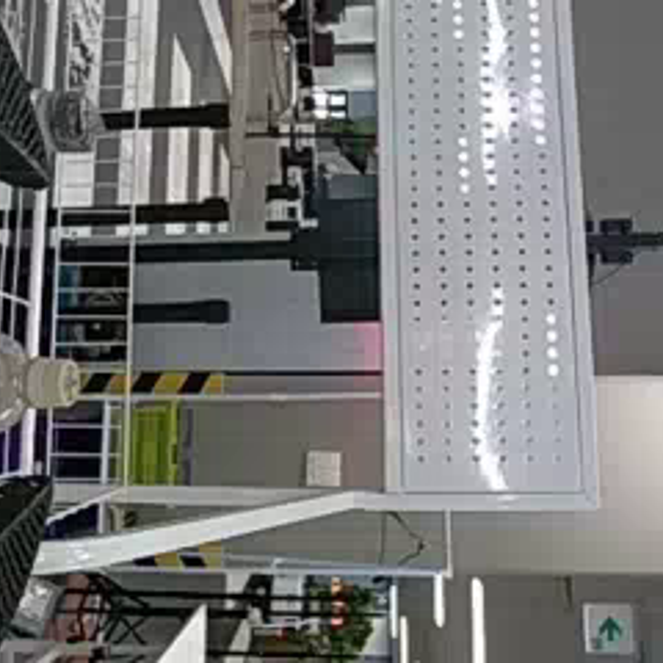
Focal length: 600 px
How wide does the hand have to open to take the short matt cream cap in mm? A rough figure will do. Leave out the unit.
31
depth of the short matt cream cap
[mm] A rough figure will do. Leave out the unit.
359
